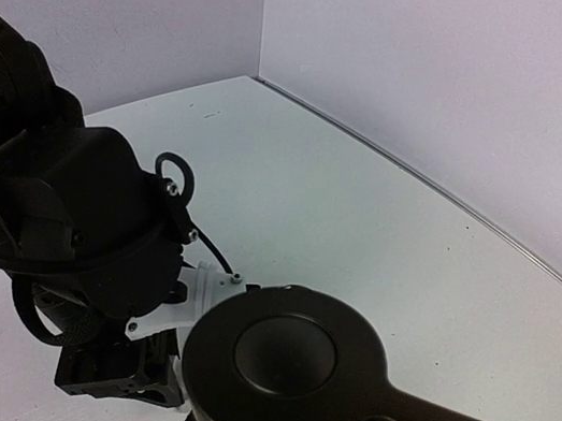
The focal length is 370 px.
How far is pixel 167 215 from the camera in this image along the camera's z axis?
14.1cm

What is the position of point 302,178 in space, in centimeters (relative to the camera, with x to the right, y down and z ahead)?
(3.3, -4.8, 56.2)

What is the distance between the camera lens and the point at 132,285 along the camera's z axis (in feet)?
0.419

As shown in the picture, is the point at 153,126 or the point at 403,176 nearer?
the point at 403,176

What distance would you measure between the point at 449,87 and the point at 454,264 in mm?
283

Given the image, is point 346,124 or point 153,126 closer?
point 153,126

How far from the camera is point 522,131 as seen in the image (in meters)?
0.455

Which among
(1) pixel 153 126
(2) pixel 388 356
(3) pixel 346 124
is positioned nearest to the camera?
(2) pixel 388 356

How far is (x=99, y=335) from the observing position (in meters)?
0.194

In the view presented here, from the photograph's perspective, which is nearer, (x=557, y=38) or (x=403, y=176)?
(x=557, y=38)

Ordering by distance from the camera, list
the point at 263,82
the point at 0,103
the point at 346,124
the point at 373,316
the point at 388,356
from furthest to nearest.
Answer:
the point at 263,82, the point at 346,124, the point at 373,316, the point at 388,356, the point at 0,103

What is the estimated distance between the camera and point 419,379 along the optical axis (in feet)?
1.063

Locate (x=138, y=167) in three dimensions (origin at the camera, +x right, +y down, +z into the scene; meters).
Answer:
(-0.052, -0.016, 0.127)

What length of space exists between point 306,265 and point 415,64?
39.0 cm

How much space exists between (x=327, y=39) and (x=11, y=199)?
70.3 centimetres

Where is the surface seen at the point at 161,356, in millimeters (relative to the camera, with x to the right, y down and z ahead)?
(-74, 91, 211)

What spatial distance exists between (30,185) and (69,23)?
0.655m

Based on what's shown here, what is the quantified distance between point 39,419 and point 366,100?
702mm

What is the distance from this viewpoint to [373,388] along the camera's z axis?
0.046 metres

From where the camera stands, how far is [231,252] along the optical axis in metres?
0.433

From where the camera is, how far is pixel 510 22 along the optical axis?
1.325 ft

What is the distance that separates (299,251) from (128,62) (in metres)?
0.550

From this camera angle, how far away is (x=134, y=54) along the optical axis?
685mm
